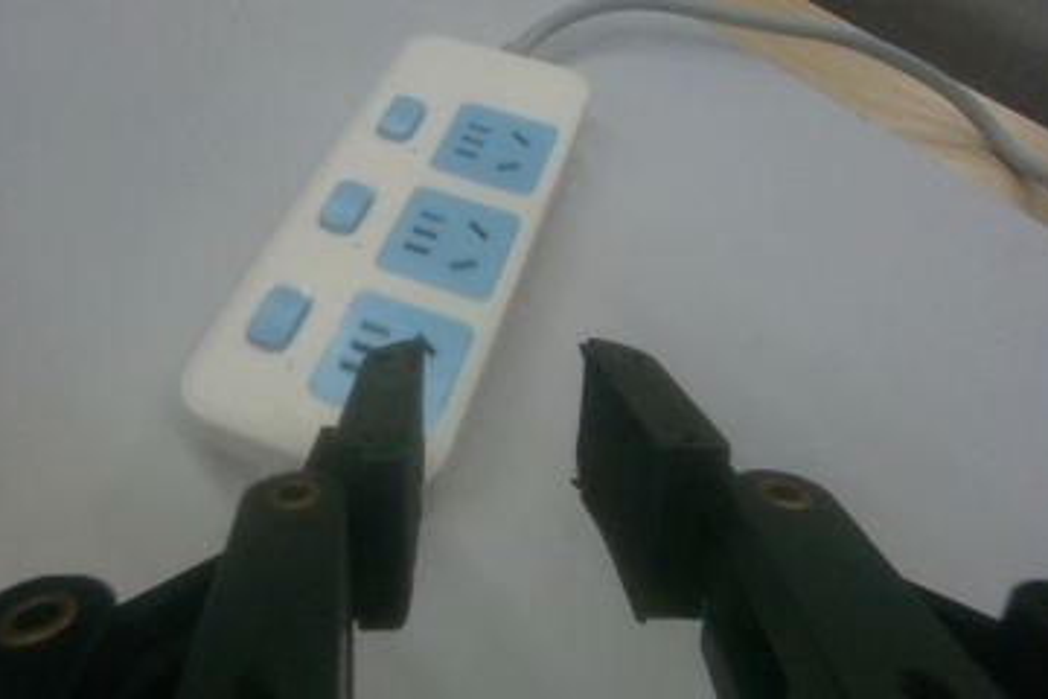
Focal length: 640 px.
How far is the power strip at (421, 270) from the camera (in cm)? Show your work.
True size ≈ 7.1 cm
Edge pixels: (289, 215), (509, 308)
Size in the image = sqrt((509 - 289)^2 + (308 - 215)^2) = 239 px
Distance from the camera = focal length * true size / size in the image = 640 * 7.1 / 239 = 19.0 cm
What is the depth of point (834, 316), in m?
0.215
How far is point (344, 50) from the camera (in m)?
0.272
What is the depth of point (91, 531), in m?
0.169
